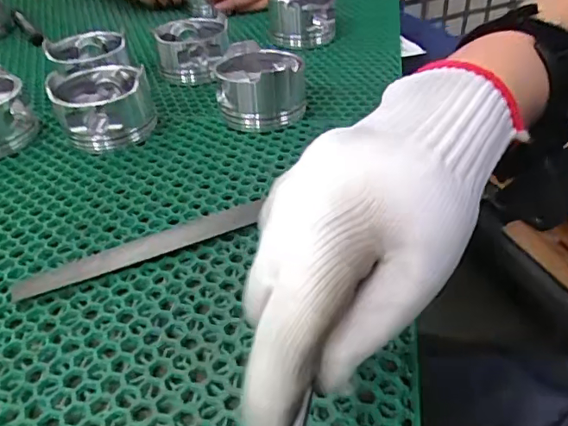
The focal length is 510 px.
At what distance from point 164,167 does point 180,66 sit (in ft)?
0.499

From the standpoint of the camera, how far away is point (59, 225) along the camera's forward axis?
349 mm

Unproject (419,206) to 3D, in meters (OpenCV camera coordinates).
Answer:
(0.046, -0.002, 0.173)

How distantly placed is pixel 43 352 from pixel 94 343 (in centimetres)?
2.6

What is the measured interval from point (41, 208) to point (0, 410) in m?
0.161

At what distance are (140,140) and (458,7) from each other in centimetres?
116.1

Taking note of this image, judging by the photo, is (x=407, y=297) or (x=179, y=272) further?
(x=179, y=272)

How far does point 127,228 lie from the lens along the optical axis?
34.3 centimetres

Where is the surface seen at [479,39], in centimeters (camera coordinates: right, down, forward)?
(9.4, -8.4, 24.3)

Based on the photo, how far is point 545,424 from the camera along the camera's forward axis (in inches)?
15.19

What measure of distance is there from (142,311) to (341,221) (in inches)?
6.51

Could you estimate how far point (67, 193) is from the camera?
37.7 cm

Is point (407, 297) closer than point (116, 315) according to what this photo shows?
Yes

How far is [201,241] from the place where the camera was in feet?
1.062

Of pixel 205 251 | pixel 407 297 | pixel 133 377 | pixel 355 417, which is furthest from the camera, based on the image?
pixel 205 251

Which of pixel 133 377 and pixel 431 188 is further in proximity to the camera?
pixel 133 377

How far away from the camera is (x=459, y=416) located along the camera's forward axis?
42.1 centimetres

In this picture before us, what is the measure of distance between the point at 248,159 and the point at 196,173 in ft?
0.138

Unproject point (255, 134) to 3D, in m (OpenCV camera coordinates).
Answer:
(-0.024, -0.067, 0.427)

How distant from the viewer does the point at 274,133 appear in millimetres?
425

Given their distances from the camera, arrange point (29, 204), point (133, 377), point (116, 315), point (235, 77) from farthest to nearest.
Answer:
point (235, 77), point (29, 204), point (116, 315), point (133, 377)

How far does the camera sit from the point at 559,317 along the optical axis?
2.664 ft

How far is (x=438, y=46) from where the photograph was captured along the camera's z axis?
81.2cm
